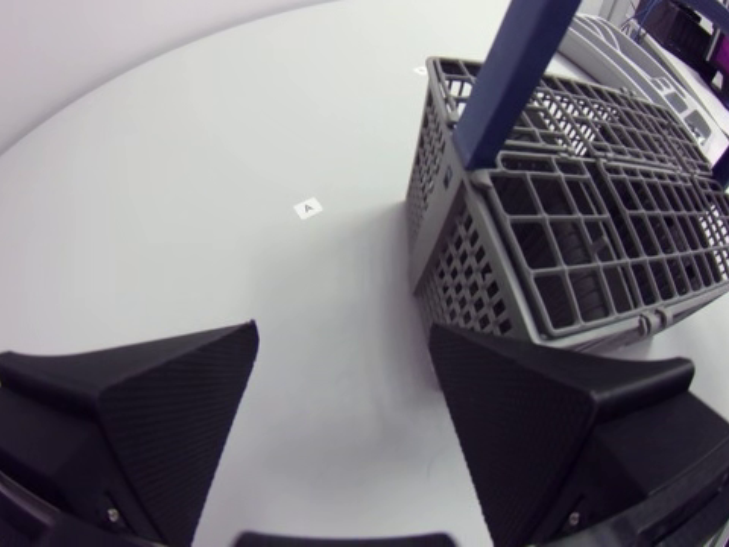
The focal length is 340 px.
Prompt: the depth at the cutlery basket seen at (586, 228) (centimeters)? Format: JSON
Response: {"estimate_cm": 10.7}

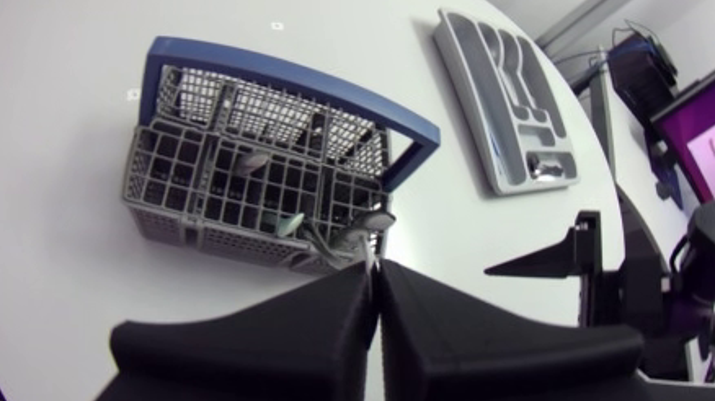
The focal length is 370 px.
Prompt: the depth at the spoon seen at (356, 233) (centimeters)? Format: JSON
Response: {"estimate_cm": 29.3}

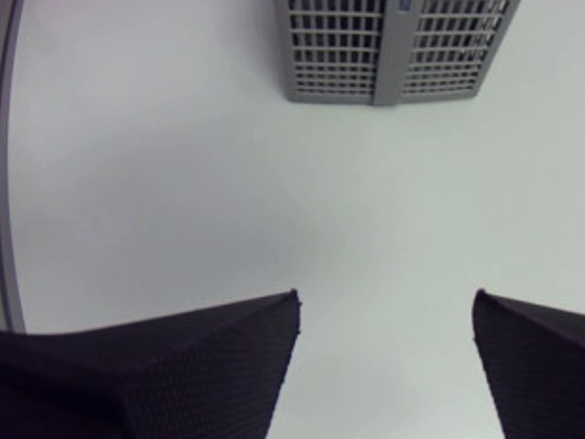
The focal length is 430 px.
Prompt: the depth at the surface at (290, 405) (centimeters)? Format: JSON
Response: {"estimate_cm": 23.9}

